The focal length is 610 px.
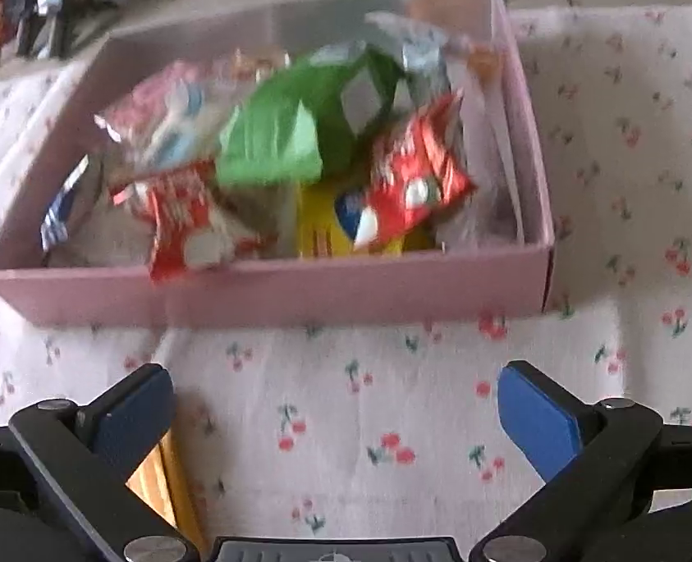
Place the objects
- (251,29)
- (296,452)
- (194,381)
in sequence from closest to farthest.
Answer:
(296,452) < (194,381) < (251,29)

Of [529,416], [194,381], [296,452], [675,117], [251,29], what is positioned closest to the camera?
[529,416]

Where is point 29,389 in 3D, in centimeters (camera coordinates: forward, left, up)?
(26.3, 15.0, -5.5)

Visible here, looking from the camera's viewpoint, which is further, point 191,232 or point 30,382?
point 30,382

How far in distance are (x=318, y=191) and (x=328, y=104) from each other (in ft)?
0.133

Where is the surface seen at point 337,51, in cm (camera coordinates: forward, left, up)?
(27.6, 0.4, 10.8)

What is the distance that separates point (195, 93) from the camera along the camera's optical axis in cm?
30.7

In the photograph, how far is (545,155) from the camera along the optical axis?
0.280 meters

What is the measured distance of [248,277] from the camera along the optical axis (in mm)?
225

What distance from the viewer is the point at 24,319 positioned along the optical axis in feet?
0.947

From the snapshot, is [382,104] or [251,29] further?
[251,29]

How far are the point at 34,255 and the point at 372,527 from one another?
0.209 metres

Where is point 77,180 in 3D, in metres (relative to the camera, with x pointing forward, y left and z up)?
(0.261, 0.124, 0.044)

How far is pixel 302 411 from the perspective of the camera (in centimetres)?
23.4

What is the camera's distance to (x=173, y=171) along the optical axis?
0.266m

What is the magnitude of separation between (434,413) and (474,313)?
0.042 metres

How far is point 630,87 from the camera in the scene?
0.964ft

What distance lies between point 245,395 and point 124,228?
3.90 inches

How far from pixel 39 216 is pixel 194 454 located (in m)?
0.152

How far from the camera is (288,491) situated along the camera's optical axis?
21.6cm

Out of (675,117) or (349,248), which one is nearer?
(349,248)

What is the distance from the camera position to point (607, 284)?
0.233m

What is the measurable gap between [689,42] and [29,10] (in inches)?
52.20
